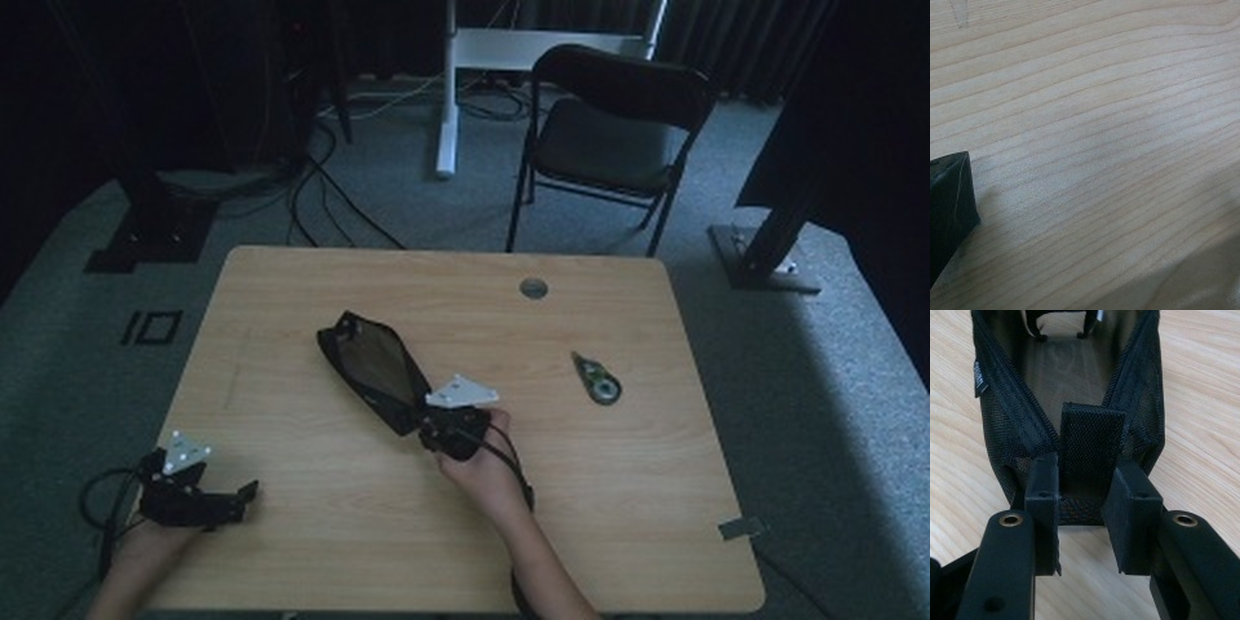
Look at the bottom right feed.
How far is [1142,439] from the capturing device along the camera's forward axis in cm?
10.1

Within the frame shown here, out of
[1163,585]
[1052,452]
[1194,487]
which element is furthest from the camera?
[1194,487]

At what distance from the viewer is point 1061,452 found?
88 millimetres

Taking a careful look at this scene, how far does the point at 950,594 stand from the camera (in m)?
0.06

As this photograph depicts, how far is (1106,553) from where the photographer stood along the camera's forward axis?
143 millimetres

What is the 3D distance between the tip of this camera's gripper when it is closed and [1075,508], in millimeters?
14

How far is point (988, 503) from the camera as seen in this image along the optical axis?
0.511ft

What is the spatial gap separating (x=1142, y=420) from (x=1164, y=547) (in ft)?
0.16

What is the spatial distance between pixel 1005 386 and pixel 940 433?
11.3 cm

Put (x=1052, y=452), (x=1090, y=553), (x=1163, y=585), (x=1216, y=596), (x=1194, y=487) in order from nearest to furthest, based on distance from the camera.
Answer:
(x=1216, y=596)
(x=1163, y=585)
(x=1052, y=452)
(x=1090, y=553)
(x=1194, y=487)

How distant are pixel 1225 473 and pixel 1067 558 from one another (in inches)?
4.27

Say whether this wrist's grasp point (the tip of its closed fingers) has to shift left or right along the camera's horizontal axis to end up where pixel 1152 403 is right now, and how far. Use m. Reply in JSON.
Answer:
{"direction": "right", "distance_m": 0.029}

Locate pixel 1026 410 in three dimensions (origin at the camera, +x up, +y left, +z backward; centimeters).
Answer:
(1.9, 2.0, -9.5)

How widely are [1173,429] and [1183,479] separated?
0.136 ft

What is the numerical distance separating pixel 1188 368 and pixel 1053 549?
218mm

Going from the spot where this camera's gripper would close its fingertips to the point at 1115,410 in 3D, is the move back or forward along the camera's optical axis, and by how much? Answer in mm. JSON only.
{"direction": "back", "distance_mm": 28}

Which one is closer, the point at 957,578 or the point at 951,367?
the point at 957,578

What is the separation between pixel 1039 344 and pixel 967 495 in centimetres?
16.2

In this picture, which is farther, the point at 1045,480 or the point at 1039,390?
the point at 1039,390

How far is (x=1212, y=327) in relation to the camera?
0.942 feet

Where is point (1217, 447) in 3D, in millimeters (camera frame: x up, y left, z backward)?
(11, -84, -191)

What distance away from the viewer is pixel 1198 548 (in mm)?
64

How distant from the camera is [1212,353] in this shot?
0.26 m

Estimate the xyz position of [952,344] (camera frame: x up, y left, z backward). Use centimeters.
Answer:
(11.6, 12.7, -25.6)

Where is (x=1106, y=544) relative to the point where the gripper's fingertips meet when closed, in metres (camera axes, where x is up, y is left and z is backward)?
(-0.034, -0.015, -0.033)

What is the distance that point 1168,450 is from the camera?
18.7 centimetres
